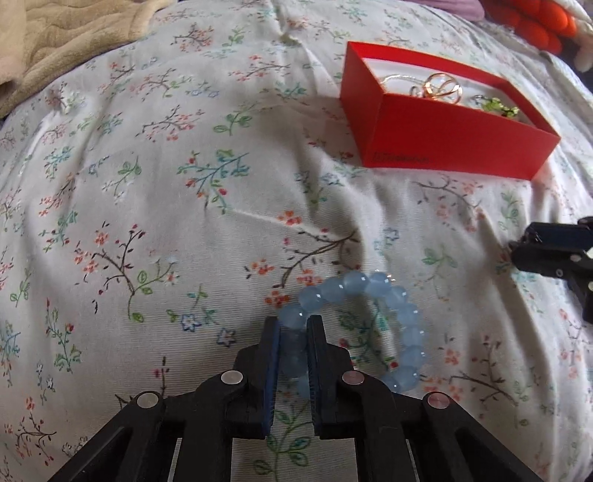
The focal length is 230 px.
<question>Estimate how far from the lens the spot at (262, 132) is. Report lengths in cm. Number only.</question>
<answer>17.5</answer>
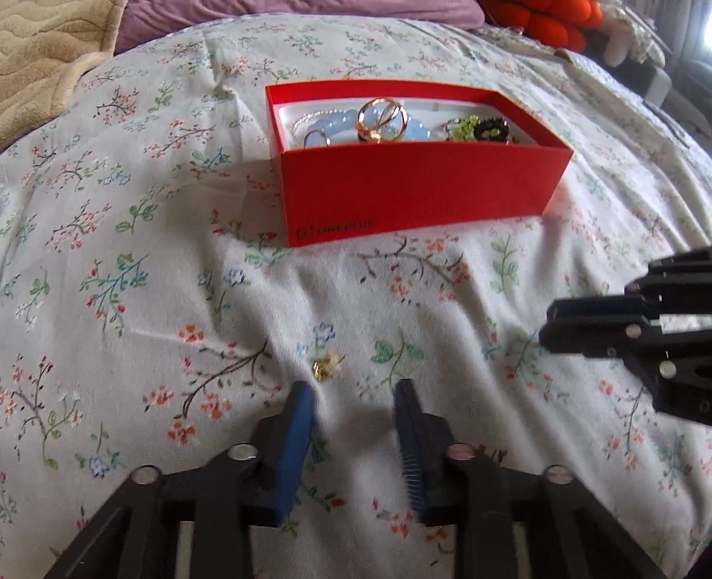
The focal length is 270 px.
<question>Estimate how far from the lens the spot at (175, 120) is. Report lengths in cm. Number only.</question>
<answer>22.4</answer>
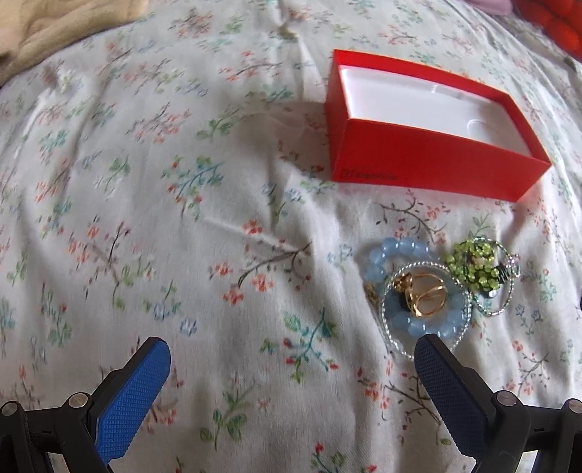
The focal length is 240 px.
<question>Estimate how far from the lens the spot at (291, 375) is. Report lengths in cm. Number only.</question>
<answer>14.2</answer>
